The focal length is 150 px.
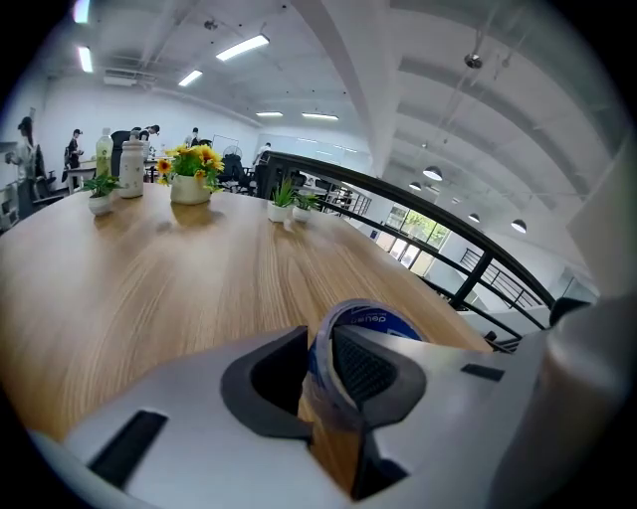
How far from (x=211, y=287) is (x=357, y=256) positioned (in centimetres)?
32.1

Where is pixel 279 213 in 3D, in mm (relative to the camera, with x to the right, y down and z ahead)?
(-112, -115, 393)

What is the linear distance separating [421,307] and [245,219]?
45.3 centimetres

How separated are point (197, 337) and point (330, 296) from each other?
0.546 ft

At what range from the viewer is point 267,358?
65 mm

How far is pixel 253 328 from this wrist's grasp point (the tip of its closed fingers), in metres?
0.08

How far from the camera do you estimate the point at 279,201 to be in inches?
15.09

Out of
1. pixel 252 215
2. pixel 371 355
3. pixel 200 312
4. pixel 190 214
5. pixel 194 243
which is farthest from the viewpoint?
pixel 252 215

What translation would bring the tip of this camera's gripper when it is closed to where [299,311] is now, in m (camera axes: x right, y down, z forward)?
(-0.033, 0.013, 0.059)

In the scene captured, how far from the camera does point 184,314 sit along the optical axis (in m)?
0.11

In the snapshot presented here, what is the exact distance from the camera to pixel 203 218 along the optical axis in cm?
28.7

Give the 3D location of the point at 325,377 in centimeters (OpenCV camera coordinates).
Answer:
(0.4, 7.5, 7.8)

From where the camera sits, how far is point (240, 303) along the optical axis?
0.15 meters

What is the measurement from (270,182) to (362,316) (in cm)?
119.1

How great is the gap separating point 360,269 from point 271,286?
0.20m

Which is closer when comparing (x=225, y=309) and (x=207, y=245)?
(x=225, y=309)

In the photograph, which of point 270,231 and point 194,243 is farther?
point 270,231

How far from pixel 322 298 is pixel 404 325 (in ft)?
0.36

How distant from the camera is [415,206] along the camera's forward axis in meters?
0.68

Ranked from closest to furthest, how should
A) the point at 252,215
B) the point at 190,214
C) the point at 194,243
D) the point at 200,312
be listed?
the point at 200,312 → the point at 194,243 → the point at 190,214 → the point at 252,215

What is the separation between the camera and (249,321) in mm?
135

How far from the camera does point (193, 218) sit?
10.67 inches

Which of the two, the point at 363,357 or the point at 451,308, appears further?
the point at 451,308

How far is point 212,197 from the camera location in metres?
0.43

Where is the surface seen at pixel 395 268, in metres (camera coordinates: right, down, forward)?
(0.212, 0.039, 0.395)

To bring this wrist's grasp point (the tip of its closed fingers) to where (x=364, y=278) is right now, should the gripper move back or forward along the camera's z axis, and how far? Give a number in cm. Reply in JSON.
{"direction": "forward", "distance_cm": 17.9}

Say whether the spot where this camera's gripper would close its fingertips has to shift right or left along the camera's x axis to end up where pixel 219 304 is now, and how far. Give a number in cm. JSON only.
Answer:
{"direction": "left", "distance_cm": 11.4}
